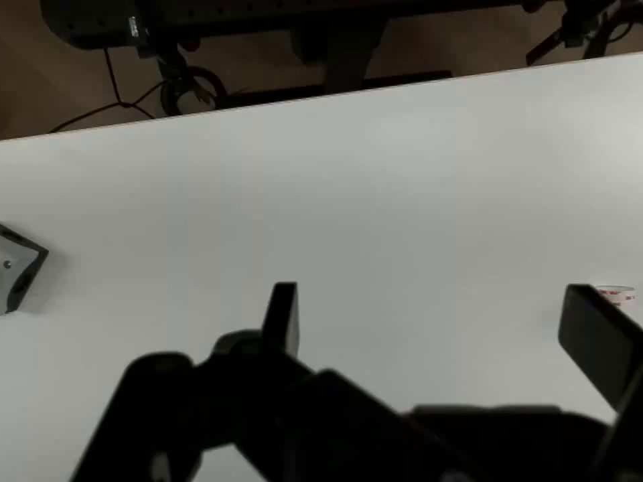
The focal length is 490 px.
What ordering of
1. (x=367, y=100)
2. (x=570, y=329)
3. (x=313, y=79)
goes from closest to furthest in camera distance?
(x=570, y=329) → (x=367, y=100) → (x=313, y=79)

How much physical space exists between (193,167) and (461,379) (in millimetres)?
407

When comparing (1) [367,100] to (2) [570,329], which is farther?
(1) [367,100]

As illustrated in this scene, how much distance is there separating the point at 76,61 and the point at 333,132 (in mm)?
1191

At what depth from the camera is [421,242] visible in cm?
58.0

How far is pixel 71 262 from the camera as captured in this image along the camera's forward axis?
58.1cm

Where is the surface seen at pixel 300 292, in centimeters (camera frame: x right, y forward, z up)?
(-2.5, 58.3, -6.2)

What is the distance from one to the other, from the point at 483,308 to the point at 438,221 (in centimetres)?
11.8

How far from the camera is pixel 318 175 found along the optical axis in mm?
574

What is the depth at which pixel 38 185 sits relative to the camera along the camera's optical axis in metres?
0.574

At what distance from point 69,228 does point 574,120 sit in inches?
23.70

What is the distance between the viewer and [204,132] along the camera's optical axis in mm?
571

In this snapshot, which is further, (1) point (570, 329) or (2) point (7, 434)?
(2) point (7, 434)

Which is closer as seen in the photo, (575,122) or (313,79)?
(575,122)

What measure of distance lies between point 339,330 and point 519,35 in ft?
4.035

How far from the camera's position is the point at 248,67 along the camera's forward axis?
1.429 meters

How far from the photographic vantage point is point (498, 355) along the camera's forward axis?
0.589 meters

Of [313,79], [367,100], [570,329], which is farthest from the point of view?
[313,79]

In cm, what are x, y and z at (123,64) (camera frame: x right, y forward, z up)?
(-56.7, 144.0, 50.8)

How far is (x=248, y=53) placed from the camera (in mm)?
1427

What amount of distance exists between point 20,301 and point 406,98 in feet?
1.648

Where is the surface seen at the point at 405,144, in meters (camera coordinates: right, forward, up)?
(0.099, 0.572, 0.113)

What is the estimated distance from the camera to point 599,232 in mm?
580
